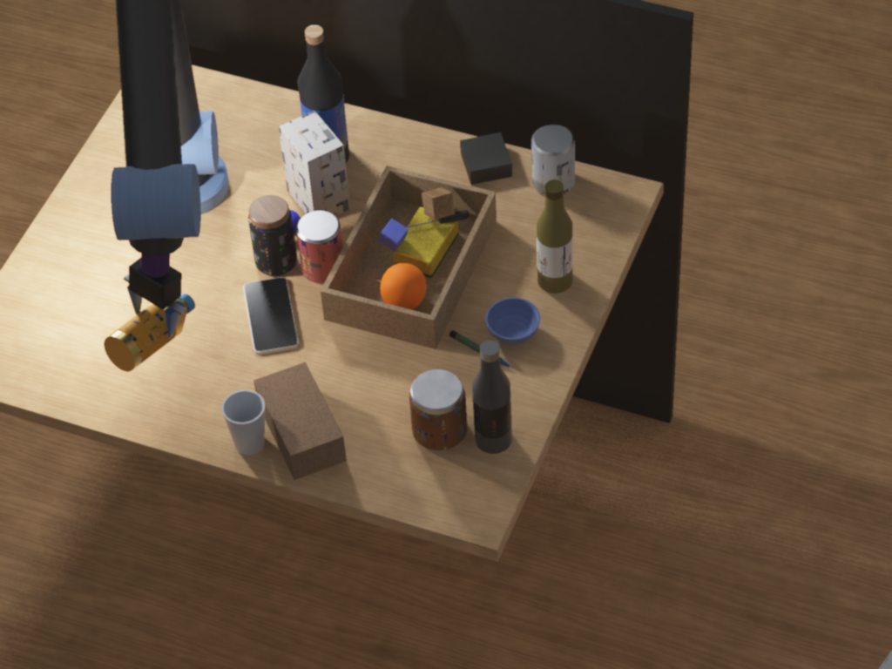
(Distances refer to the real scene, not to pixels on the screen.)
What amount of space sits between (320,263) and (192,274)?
0.234 m

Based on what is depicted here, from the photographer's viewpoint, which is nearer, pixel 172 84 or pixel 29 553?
pixel 172 84

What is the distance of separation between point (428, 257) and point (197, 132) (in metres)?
0.451

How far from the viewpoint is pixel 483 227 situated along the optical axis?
4005mm

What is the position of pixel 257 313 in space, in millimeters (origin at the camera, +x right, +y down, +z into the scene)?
(-316, -36, 3958)

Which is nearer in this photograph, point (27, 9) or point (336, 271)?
point (336, 271)

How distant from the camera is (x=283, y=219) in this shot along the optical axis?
12.875 ft

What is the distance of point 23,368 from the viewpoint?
3.913 metres

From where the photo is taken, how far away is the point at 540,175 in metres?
4.075

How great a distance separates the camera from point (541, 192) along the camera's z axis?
4106mm

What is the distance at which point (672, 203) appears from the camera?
4.278m

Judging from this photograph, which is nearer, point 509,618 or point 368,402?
point 368,402

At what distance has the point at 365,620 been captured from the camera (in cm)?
450.5

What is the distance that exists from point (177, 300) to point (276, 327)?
292mm

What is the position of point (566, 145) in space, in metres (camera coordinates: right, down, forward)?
(0.206, -0.324, 4.035)

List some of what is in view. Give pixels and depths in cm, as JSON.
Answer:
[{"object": "cube", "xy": [438, 203], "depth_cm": 399.2}, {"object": "phone", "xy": [270, 315], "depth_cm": 395.3}]

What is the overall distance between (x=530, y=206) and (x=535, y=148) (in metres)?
0.113

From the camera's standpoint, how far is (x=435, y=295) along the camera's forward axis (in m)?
3.973
